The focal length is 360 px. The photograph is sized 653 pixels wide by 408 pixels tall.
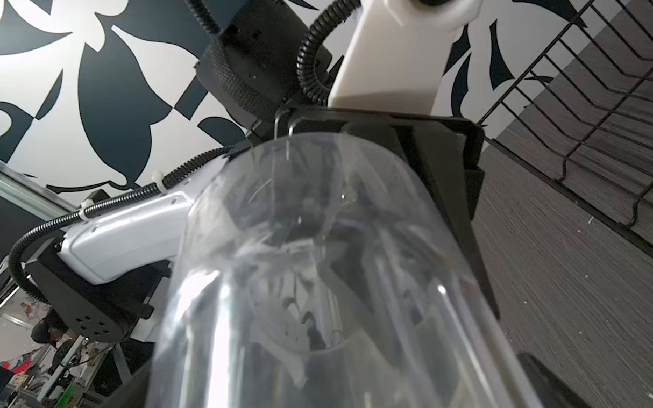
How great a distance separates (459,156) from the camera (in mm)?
140

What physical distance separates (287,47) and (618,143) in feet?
1.438

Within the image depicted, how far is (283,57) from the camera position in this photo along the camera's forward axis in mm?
199

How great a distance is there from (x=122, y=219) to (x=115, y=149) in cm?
36.9

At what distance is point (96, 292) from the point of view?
1.255 ft

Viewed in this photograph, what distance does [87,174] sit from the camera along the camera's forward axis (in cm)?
66.2

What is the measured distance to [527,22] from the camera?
577 millimetres

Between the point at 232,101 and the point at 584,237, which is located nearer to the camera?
the point at 232,101

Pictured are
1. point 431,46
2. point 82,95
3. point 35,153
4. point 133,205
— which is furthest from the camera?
point 35,153

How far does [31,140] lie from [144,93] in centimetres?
20.6

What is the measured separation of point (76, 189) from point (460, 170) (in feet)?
2.402

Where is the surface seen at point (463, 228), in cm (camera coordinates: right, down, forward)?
(4.5, 0.7, 11.8)

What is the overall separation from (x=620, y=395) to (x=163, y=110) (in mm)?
679

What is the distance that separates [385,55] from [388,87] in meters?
0.014

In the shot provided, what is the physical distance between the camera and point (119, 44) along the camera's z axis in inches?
22.16

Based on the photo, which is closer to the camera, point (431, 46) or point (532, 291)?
point (431, 46)

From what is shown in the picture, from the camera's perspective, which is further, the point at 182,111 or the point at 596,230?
the point at 182,111

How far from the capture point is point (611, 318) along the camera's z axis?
34.6 centimetres

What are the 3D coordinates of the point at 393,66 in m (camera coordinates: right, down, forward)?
(0.028, -0.053, 0.142)

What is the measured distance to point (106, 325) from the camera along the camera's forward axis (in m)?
0.390

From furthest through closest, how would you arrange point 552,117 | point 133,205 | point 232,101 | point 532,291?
point 552,117 > point 532,291 > point 133,205 > point 232,101

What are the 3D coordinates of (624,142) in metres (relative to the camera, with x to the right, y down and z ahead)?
(0.362, -0.070, 0.411)

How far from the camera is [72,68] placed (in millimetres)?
576
